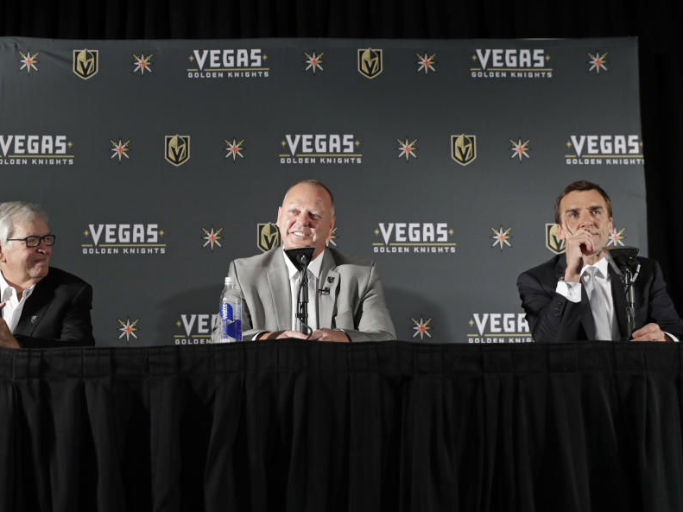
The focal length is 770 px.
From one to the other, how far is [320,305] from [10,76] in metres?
1.92

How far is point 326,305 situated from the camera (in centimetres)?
291

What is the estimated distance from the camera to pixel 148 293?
3473 millimetres

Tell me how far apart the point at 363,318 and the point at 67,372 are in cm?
148

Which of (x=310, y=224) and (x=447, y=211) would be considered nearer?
(x=310, y=224)

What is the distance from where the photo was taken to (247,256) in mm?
3505

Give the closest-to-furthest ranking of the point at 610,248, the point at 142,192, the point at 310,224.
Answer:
1. the point at 610,248
2. the point at 310,224
3. the point at 142,192

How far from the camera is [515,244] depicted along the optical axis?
140 inches

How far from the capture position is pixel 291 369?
1.51 metres

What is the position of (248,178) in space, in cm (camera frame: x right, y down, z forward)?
(-44, -36, 356)

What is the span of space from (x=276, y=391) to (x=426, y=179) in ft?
7.36

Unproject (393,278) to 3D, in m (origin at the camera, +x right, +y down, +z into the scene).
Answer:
(0.24, 0.10, 3.53)

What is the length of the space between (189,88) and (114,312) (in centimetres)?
111

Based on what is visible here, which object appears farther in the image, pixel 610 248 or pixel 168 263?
pixel 168 263

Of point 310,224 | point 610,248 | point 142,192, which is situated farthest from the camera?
point 142,192

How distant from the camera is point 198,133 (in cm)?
358

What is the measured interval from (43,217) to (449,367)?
2.05m

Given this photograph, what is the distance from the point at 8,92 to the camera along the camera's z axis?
356 cm

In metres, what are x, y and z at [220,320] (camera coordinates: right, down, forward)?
(-0.37, 0.20, 2.32)

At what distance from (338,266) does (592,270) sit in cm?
103

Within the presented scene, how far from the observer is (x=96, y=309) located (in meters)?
3.43

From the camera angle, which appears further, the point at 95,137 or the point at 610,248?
the point at 95,137

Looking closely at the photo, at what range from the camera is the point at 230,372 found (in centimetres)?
152
